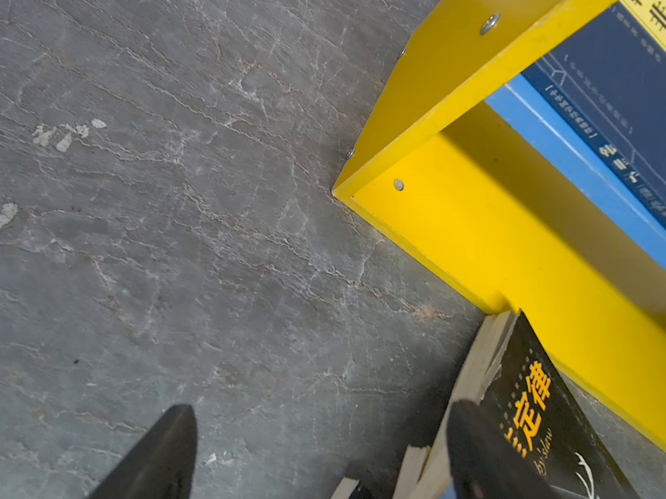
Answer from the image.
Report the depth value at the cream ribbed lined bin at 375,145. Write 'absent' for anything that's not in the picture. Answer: absent
what depth is the surface at 359,321 at Answer: That's 26.8cm.
distance from camera to the black book at 540,439? Write 'absent' for anything that's not in the picture. Answer: 28.3cm.
Camera distance of the surface at 94,145? Answer: Its depth is about 21.0cm.
